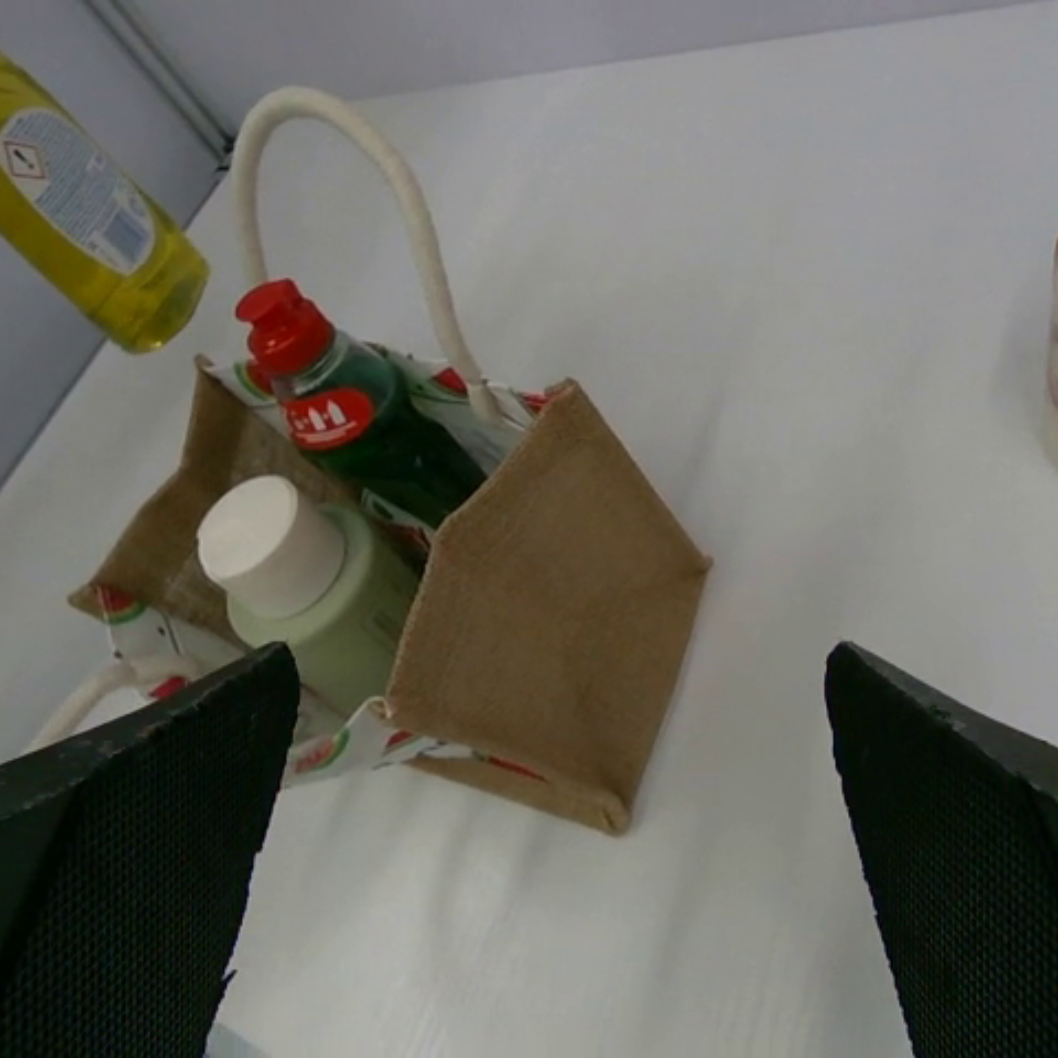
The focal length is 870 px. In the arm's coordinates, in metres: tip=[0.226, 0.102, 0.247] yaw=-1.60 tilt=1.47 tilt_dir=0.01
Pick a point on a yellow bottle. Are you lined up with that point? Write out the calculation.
Yellow bottle: at (9, 148)
Spot straight below the gripper: (798, 907)
Error right in the picture ≈ -0.270 m
Error up in the picture ≈ 0.298 m
Picture right, in the arm's axes = (cos(yaw), sin(yaw)) = (cos(-1.60), sin(-1.60)) = (-0.029, -1.000)
Picture up, in the arm's axes = (-sin(yaw), cos(yaw)) = (1.000, -0.029)
Move = error right * picture right + error up * picture up = -0.270 * (-0.029, -1.000) + 0.298 * (1.000, -0.029) = (0.306, 0.261) m
Target = tip + move = (0.226, 0.102) + (0.306, 0.261) = (0.532, 0.363) m
Length of the move = sqrt(0.306^2 + 0.261^2) = 0.402 m
Lined up (within 0.02 m)? 0.402 >= 0.02, so no
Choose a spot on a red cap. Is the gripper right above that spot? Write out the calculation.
Red cap: at (294, 331)
Spot straight below the gripper: (798, 907)
Error right in the picture ≈ -0.126 m
Error up in the picture ≈ 0.173 m
Picture right, in the arm's axes = (cos(yaw), sin(yaw)) = (cos(-1.60), sin(-1.60)) = (-0.029, -1.000)
Picture up, in the arm's axes = (-sin(yaw), cos(yaw)) = (1.000, -0.029)
Move = error right * picture right + error up * picture up = -0.126 * (-0.029, -1.000) + 0.173 * (1.000, -0.029) = (0.177, 0.121) m
Target = tip + move = (0.226, 0.102) + (0.177, 0.121) = (0.403, 0.223) m
Length of the move = sqrt(0.177^2 + 0.121^2) = 0.214 m
Lined up (within 0.02 m)? 0.214 >= 0.02, so no
